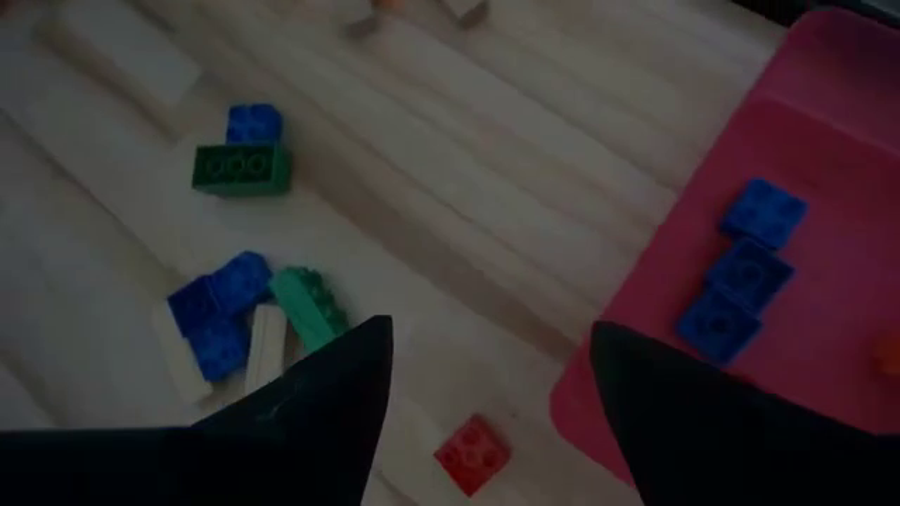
Which of the smooth blue block @ (239, 281) or the small blue brick @ (767, 212) does not have the other one to its left, from the camera's view?
The smooth blue block
Which way, leftward or rightward in the camera's view, must the small blue brick @ (767, 212) be slid to knock into the smooth blue block @ (239, 281)?
Leftward
Suppose the picture is rotated 270 degrees clockwise. Is the pink tray @ (810, 135) then in the bottom or top half?
Top
